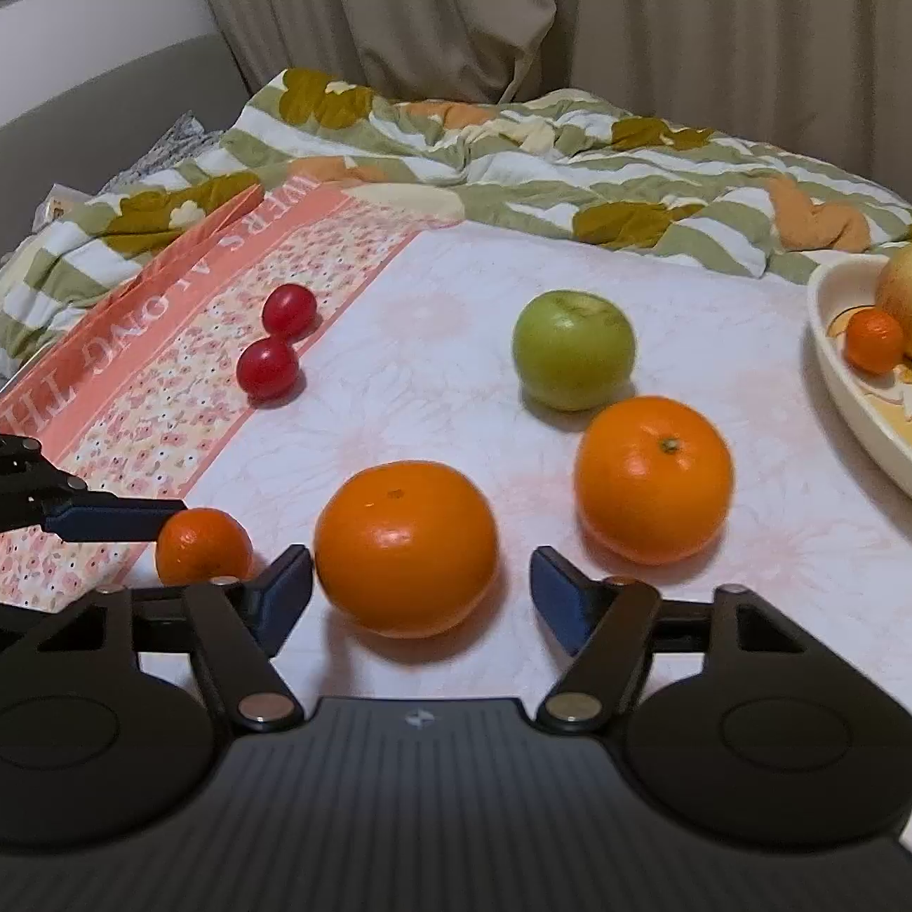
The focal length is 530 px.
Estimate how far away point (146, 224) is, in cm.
84.3
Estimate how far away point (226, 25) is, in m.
1.20
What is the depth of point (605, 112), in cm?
95.8
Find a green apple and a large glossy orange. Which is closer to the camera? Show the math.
Green apple: at (572, 340), depth ≈ 19.2 cm
Large glossy orange: at (404, 543), depth ≈ 13.9 cm
Comparison: 13.9 < 19.2
Closer to the camera: large glossy orange
